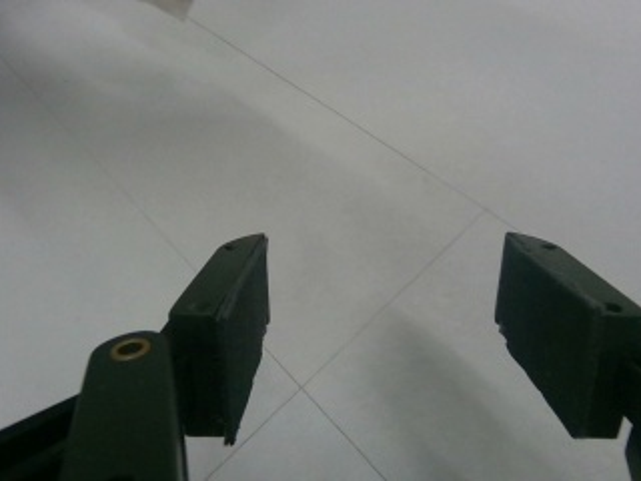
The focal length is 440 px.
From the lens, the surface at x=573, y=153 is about 175 mm away.
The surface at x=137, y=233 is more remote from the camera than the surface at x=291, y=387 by 40 mm.
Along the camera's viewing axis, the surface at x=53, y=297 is 164 mm out.
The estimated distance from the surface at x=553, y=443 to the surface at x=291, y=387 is 78 mm.
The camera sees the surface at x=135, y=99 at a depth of 222 mm.
